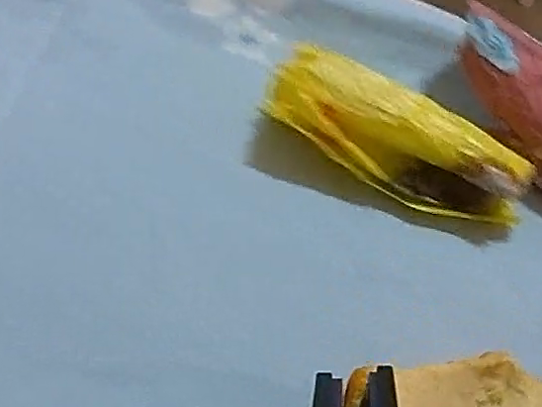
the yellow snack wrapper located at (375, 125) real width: 1.4 in
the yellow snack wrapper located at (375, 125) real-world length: 3.8 in
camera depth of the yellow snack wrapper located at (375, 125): 7.6 in
